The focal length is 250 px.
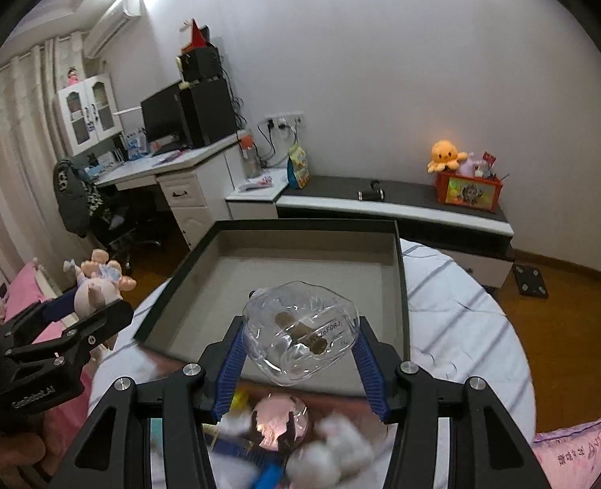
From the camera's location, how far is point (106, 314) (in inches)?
4.15

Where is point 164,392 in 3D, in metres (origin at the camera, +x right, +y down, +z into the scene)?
(-0.043, 0.045, 0.057)

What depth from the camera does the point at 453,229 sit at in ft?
3.06

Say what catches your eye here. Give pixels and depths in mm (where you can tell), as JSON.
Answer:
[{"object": "clear bottle", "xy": [299, 335]}, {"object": "striped bed", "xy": [462, 307], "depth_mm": 245}]

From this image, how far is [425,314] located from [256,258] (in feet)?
0.83

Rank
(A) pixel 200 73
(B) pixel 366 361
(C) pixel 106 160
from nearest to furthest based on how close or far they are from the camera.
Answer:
(B) pixel 366 361 → (A) pixel 200 73 → (C) pixel 106 160

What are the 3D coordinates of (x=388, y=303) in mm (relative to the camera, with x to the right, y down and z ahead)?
(105, 69, 271)

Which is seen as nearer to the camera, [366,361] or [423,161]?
[366,361]

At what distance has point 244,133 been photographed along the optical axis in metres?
1.34

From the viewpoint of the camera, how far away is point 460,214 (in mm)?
933

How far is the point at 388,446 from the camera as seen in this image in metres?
0.15

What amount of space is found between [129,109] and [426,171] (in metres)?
2.41

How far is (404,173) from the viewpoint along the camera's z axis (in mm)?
1221

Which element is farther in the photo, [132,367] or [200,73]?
[200,73]

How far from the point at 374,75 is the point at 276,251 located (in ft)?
3.65

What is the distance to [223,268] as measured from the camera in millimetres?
365

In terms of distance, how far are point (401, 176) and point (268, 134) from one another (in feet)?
2.62

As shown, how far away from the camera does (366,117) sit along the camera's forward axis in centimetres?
112.3
